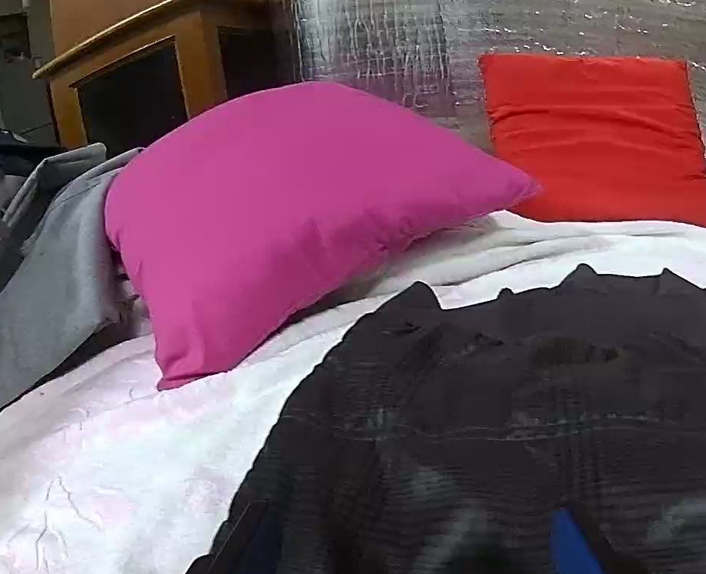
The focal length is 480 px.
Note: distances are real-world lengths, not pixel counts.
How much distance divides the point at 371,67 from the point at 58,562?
0.94m

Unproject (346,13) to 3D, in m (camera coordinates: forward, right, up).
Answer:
(0.845, -0.031, 0.558)

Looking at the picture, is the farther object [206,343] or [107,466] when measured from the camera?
[206,343]

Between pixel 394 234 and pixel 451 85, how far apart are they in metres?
0.60

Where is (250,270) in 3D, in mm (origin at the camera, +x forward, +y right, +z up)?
(385, -84, 15)

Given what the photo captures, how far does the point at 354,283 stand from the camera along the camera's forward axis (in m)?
0.49

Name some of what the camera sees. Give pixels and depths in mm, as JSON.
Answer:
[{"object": "white bed cover", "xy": [51, 536], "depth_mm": 242}, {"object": "silver foil panel", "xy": [398, 4], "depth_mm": 814}, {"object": "dark garment", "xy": [606, 474], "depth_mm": 148}, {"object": "pink pillow", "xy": [298, 220], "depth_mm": 397}, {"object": "red cushion", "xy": [599, 135], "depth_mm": 677}]

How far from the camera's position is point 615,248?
0.50 m

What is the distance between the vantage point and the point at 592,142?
0.68 meters

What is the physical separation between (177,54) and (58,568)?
0.81 metres

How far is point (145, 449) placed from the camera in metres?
0.31

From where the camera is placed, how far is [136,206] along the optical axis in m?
0.47

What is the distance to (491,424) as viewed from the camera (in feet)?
0.65

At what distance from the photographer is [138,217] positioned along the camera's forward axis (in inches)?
18.04

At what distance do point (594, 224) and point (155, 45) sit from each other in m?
0.79

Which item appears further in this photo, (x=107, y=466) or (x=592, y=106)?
(x=592, y=106)

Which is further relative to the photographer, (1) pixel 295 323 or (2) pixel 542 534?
(1) pixel 295 323

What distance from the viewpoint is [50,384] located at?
0.43m
